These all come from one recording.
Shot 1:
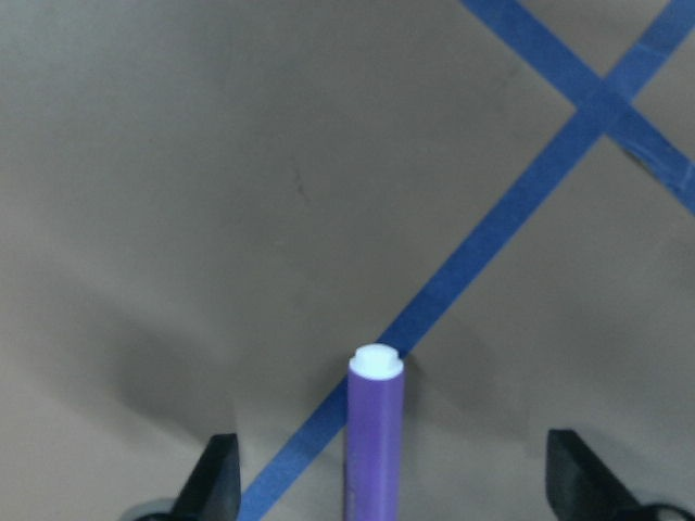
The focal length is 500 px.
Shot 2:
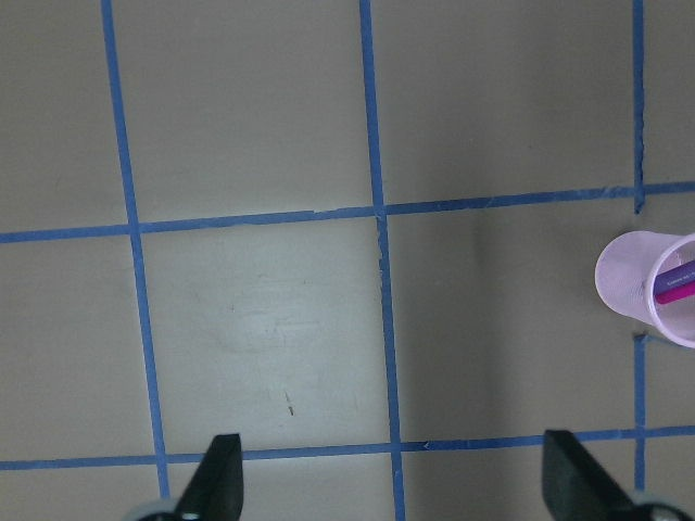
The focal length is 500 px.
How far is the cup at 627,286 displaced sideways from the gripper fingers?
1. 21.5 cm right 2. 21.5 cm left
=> 1. 21.5 cm right
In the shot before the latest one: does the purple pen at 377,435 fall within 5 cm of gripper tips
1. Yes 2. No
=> 1. Yes
